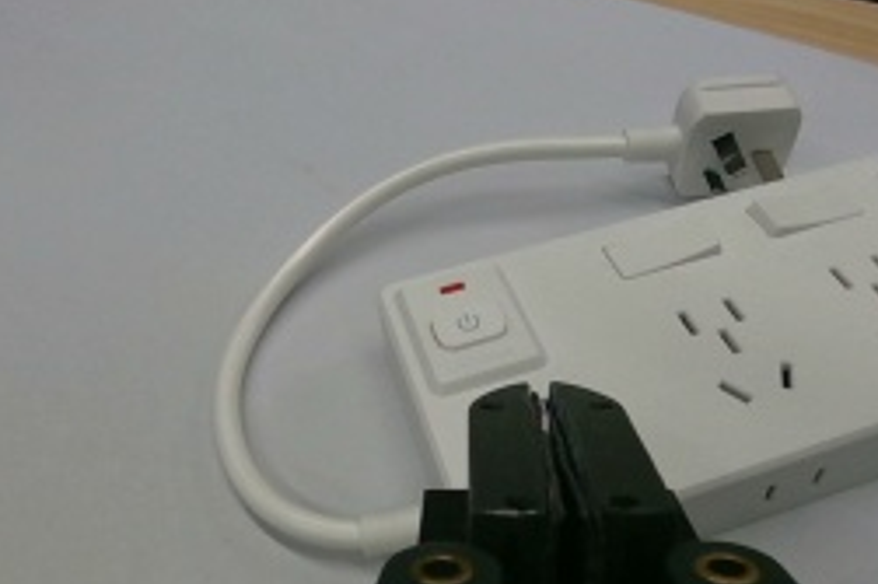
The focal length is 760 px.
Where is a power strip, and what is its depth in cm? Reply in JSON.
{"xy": [834, 319], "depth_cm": 18.8}
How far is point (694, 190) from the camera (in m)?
0.254
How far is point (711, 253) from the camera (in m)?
0.204
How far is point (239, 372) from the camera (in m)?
0.214
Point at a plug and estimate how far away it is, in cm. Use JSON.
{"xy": [736, 110], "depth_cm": 22.9}
